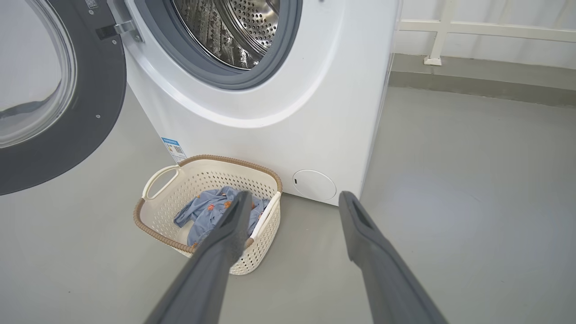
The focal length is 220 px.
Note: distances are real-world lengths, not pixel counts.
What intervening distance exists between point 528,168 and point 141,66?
98.6 centimetres

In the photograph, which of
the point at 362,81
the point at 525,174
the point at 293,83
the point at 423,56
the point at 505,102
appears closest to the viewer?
the point at 362,81

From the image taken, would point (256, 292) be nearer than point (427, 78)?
Yes

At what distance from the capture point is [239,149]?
518 mm

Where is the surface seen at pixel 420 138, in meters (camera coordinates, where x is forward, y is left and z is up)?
(0.707, -0.427, 0.069)

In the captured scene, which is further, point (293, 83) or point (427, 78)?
point (427, 78)

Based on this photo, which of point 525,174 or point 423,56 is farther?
point 423,56

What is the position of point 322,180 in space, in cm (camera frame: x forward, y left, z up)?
(47.5, -7.6, -4.2)

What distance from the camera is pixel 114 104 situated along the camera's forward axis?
0.427 meters

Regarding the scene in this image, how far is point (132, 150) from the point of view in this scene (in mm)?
822

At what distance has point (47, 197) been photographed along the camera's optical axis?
2.254ft

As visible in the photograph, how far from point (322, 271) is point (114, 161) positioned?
31.25 inches

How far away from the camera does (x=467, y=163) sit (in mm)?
610

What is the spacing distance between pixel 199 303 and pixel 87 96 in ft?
1.640

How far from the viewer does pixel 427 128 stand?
0.744 meters

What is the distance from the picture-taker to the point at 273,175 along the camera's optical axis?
18.12 inches

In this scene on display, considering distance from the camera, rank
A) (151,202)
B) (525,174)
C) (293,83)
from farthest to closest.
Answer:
(525,174) → (151,202) → (293,83)

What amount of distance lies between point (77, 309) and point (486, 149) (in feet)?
3.586

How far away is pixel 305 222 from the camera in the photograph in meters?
0.520

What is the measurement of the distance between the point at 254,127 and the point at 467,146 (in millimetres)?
646

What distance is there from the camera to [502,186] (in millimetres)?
537

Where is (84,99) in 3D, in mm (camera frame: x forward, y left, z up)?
(387, 362, 110)

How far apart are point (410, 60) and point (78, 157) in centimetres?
119.2
